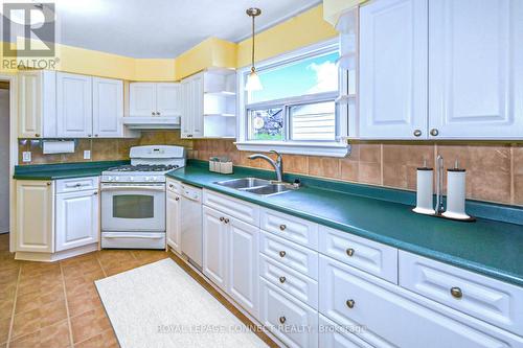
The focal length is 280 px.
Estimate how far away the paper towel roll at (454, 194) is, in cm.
140.8
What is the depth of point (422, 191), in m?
1.53
